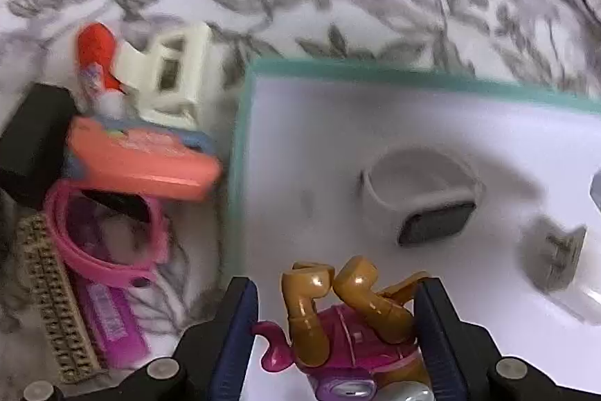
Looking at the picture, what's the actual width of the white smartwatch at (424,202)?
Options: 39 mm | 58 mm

58 mm

